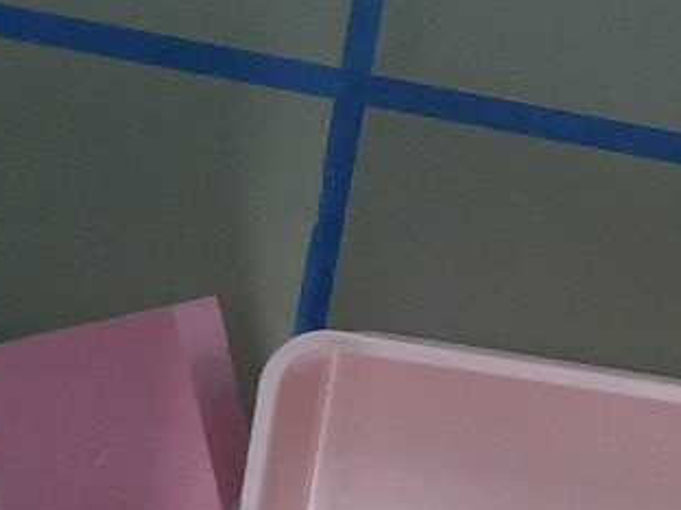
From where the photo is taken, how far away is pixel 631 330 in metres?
0.325

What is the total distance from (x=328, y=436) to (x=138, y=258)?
84 millimetres

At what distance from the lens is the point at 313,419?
321 mm

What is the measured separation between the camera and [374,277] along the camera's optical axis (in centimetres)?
33.0

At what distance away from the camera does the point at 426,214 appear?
1.077ft

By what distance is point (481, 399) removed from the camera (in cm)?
32.7

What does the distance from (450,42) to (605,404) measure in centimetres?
12.9

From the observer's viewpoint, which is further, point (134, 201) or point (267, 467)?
point (134, 201)

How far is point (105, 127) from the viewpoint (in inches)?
13.12

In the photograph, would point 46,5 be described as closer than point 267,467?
No

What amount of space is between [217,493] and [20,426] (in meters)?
0.055

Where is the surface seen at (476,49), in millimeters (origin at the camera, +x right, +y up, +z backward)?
(44, 66, -326)

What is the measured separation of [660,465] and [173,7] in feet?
0.712

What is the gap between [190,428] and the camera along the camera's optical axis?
27.6cm

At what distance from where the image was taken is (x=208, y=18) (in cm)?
33.0

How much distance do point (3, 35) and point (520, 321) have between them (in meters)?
0.187

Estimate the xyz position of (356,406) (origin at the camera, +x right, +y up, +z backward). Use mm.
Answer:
(5, -50, -330)

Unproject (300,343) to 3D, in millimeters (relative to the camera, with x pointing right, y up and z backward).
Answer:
(-9, -20, -230)

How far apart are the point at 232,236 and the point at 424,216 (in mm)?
62

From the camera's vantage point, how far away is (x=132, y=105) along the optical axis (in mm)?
333

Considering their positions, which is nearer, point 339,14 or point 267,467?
point 267,467
